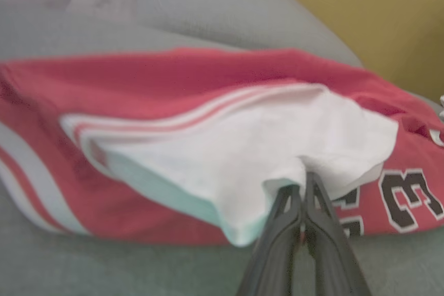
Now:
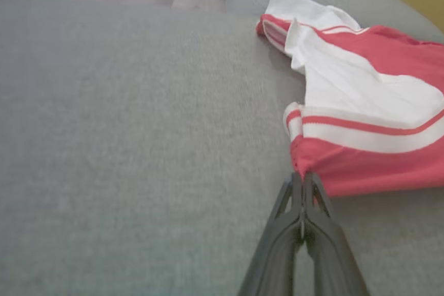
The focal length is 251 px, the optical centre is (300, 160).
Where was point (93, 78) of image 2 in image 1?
out of view
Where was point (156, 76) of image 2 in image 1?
out of view
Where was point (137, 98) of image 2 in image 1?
out of view
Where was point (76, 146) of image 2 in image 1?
out of view
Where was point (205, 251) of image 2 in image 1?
out of view
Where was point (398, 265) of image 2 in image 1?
out of view
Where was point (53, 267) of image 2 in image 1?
out of view
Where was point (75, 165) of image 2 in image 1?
out of view
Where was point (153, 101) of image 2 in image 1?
out of view
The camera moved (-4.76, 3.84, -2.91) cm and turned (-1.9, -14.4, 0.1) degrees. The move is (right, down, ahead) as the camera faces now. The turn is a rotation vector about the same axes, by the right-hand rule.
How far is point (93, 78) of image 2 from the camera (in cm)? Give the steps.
Match in image 1: out of view, so can't triangulate
Depth ≈ 15.8 cm
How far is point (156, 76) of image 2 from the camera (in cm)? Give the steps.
Match in image 1: out of view, so can't triangulate
Depth ≈ 17.1 cm
